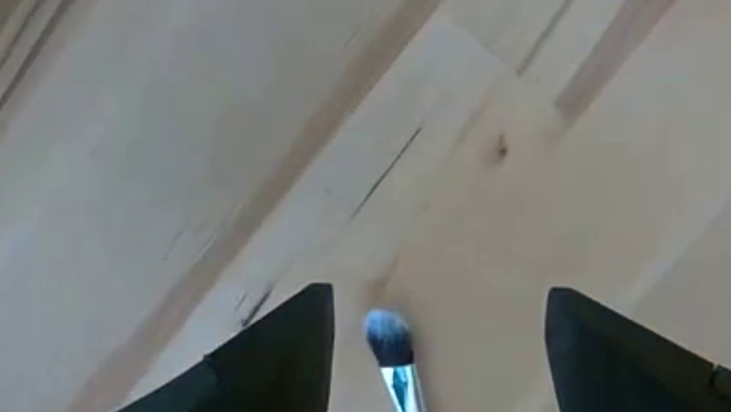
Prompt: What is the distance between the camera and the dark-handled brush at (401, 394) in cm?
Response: Roughly 14.6 centimetres from the viewpoint.

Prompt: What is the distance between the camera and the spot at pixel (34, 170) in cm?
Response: Roughly 14.2 centimetres from the viewpoint.

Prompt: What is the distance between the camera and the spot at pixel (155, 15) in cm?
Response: Roughly 13.6 centimetres from the viewpoint.

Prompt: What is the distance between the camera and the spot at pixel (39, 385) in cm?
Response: Roughly 14.9 centimetres from the viewpoint.

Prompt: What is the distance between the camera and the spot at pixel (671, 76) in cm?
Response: Roughly 13.4 centimetres from the viewpoint.

